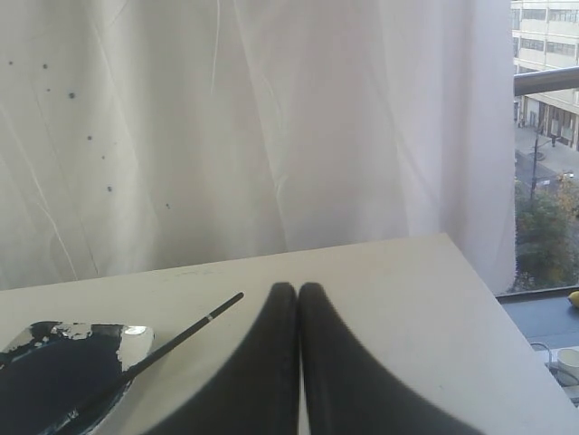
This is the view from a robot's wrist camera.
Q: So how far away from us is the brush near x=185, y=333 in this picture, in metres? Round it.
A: 0.61 m from the camera.
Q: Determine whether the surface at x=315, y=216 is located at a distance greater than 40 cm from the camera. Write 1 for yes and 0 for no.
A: 1
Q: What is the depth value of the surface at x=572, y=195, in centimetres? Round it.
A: Its depth is about 182 cm.
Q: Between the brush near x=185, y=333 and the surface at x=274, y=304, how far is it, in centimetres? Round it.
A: About 55 cm, straight-line.
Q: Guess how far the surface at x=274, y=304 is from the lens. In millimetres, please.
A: The camera is 103 mm from the surface at x=274, y=304.
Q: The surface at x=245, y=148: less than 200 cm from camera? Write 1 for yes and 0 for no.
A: 1
